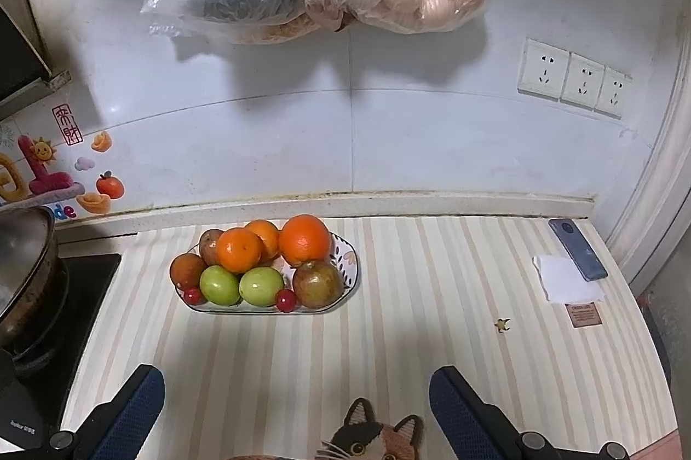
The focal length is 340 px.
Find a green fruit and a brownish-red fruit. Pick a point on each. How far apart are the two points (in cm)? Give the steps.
Green fruit: at (259, 285), depth: about 44.6 cm
Brownish-red fruit: at (317, 283), depth: about 42.5 cm
Difference across the image: about 7.5 cm
Depth difference = 44.6 - 42.5 = 2.1 cm
Straight-line distance = sqrt(difference across the image^2 + depth difference^2) = sqrt(7.5^2 + 2.1^2) = 7.8 cm
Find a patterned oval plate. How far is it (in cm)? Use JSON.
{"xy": [341, 256], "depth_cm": 51.1}
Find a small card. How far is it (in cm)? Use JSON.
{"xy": [579, 318], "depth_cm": 39.9}
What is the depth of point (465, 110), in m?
0.425
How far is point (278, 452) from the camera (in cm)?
35.3
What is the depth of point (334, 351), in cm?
43.1
